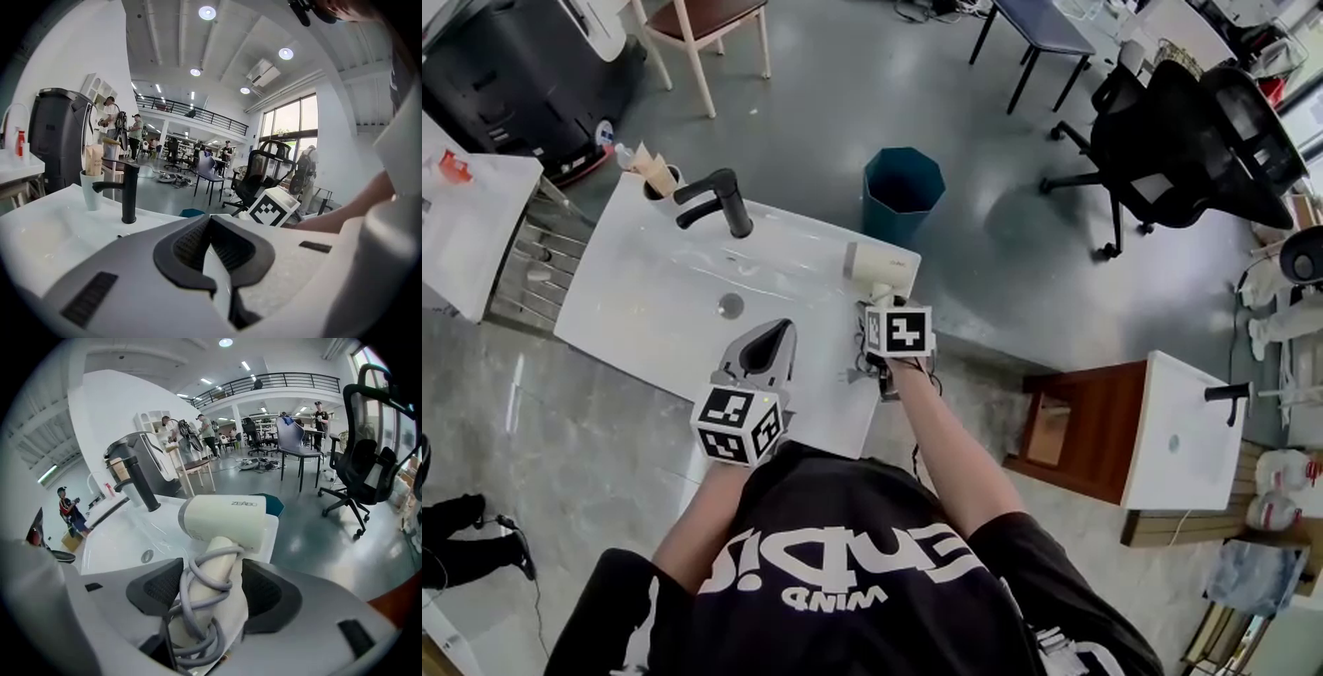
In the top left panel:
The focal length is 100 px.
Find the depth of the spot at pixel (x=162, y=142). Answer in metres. 5.007 metres
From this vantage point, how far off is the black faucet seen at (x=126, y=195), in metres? 0.222 metres
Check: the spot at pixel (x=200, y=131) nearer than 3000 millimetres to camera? no
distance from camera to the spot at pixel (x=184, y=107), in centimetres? 536.1 centimetres
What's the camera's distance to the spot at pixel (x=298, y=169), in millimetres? 1675 millimetres
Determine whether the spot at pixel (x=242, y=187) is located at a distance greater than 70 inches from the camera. no
